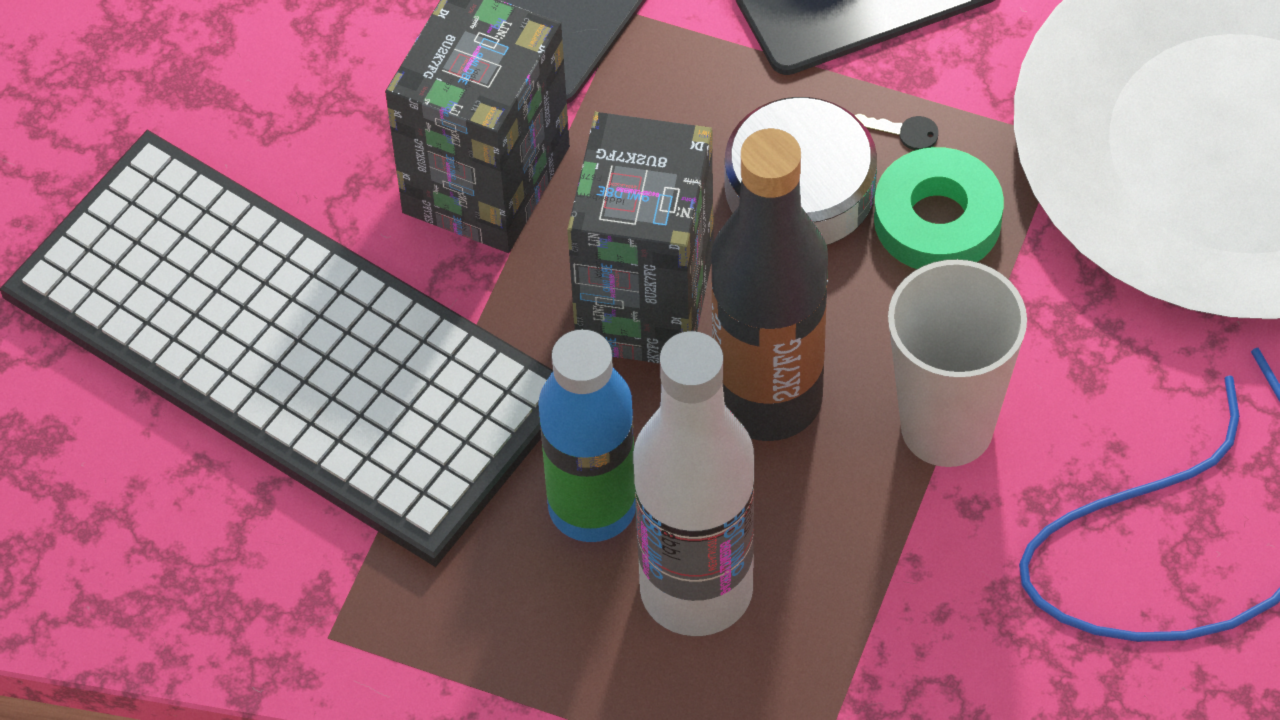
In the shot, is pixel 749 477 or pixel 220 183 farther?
pixel 220 183

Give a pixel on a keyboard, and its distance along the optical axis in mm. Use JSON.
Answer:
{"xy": [288, 345], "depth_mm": 2019}

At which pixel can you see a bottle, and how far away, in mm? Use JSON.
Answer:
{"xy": [694, 496], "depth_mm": 1817}

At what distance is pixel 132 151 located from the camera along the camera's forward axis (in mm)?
2093

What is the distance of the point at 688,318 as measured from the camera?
6.500 ft

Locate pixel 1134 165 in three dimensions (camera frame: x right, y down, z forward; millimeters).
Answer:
(279, -110, 2084)

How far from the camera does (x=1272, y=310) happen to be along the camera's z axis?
6.594ft

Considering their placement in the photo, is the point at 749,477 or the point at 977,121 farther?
the point at 977,121

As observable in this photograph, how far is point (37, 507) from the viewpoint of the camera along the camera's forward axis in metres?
1.990

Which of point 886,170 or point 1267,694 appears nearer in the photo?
point 1267,694

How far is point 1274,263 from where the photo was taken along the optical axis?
6.707ft

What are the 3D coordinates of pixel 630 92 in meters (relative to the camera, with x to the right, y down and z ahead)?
(-0.005, -0.154, 2.123)

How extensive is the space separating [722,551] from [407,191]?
320 millimetres

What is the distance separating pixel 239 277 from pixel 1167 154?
52.6cm

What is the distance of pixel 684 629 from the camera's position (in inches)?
76.18

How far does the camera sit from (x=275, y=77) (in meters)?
2.135

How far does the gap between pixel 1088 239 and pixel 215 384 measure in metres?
0.486

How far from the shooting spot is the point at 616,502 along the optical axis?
194.3 cm

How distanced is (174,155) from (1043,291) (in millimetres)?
495
